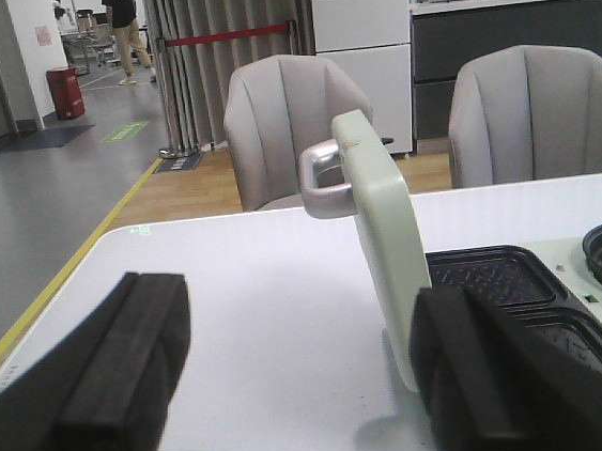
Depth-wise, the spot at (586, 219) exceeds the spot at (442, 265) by 176 millimeters.
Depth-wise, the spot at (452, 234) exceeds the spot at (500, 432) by 695 millimeters.
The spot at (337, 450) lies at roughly 452 millimeters from the camera.
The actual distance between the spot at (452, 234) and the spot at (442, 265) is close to 189 millimeters.
